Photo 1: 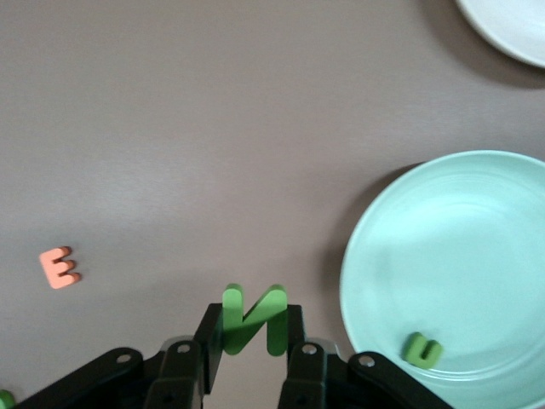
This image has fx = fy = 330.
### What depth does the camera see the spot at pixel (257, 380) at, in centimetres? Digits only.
27.5

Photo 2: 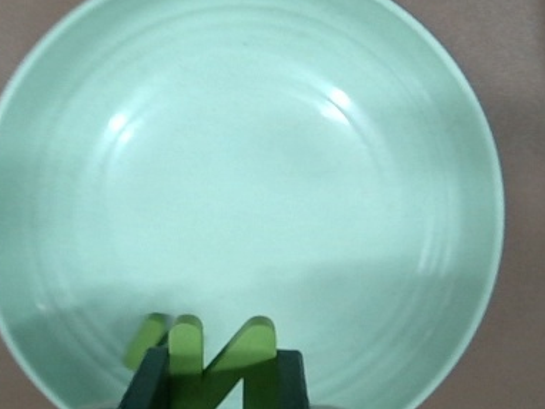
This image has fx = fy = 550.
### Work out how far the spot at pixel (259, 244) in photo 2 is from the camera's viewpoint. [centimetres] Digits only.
23.0

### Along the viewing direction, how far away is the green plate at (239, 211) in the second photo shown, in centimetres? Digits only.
22.8

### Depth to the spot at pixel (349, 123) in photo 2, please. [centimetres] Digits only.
22.4

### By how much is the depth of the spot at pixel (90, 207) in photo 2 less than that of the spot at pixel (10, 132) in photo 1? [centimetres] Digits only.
4.5

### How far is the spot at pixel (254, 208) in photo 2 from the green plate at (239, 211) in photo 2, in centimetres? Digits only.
0.7

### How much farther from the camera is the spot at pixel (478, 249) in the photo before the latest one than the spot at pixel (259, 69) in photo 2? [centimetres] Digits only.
3.7

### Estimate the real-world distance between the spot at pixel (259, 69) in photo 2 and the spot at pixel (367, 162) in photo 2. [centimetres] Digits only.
5.8

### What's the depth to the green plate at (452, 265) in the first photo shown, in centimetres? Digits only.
25.7

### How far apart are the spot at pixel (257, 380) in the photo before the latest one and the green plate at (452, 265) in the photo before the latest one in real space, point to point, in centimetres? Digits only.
18.3

